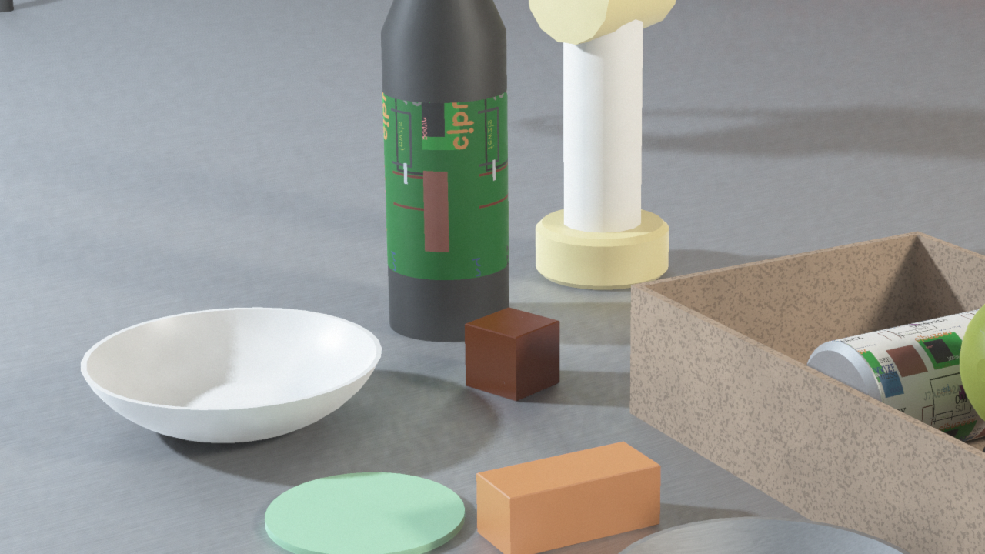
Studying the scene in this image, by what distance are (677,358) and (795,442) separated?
0.104m

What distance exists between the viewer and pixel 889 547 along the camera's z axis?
89.8 centimetres

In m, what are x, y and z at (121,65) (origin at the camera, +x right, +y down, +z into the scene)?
(-0.379, -0.217, 2.050)

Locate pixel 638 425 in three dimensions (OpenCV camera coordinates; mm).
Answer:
(80, 81, 1100)

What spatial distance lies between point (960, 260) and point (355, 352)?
0.349 metres

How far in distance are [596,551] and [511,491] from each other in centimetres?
5.1

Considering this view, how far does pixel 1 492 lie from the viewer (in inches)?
40.32

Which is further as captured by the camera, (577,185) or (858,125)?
(858,125)

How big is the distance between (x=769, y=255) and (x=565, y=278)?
159mm

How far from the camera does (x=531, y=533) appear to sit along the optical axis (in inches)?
37.09

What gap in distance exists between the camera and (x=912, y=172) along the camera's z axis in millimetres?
1603

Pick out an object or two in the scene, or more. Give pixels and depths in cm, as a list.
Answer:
- bowl [232,372]: 116.5 cm

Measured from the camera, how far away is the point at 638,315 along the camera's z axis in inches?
42.99

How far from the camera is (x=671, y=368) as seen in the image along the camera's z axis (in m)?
1.071

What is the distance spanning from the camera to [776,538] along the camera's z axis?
921 millimetres

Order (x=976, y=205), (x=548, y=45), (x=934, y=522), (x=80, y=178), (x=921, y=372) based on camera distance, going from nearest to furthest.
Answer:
(x=934, y=522), (x=921, y=372), (x=976, y=205), (x=80, y=178), (x=548, y=45)

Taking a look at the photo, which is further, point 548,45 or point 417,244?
point 548,45

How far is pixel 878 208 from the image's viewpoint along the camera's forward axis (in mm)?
1506
